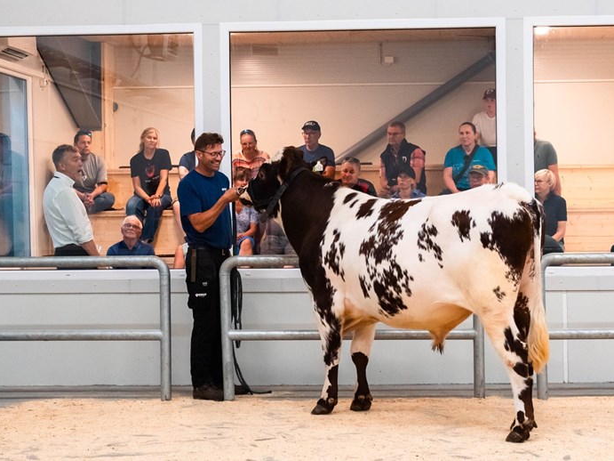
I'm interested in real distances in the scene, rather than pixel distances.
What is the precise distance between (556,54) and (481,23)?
0.58 m

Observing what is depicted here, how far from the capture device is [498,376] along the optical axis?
6227mm

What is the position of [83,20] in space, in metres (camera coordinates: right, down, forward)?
(-1.60, -1.50, 6.37)

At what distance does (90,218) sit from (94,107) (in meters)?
0.81

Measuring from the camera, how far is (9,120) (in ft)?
21.4

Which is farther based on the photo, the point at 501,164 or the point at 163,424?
the point at 501,164

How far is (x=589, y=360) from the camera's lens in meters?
6.20

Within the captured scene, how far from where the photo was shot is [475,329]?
5.68 m

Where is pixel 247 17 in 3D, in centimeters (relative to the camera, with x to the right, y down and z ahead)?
(-42, -151, 630)

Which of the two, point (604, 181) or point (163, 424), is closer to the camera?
point (163, 424)

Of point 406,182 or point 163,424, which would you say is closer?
point 163,424

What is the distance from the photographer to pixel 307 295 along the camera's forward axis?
6277 mm

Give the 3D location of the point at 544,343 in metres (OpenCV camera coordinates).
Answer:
(1.30, 0.62, 4.87)

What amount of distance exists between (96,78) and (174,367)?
2165 mm

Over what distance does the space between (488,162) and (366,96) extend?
0.98 metres

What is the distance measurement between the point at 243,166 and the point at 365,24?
1.32m

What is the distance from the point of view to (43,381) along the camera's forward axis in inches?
253

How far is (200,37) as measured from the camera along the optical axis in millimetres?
6324

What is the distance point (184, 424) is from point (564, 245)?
2.94 metres

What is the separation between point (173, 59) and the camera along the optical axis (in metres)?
6.37

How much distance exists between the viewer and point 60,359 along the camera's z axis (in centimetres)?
642
